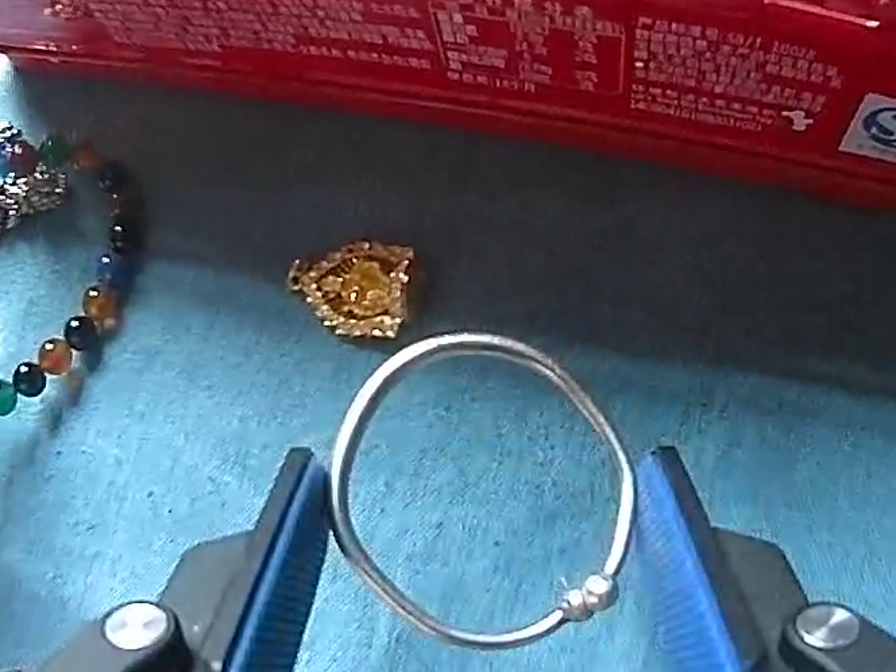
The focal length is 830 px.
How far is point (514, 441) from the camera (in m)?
0.152
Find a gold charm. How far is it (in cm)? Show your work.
Location: (363, 289)
Opposite edges: (350, 338), (354, 242)
Size in the image = sqrt((354 - 350)^2 + (338 - 242)^2) = 96 px
True size: about 2.0 cm
Distance = focal length * true size / size in the image = 830 * 2.0 / 96 = 17.3 cm
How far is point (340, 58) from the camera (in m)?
0.159
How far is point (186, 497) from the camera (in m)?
0.155
